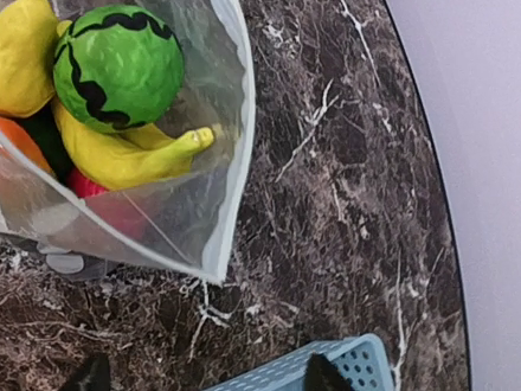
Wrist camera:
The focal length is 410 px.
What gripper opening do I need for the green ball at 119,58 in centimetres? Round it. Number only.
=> 7
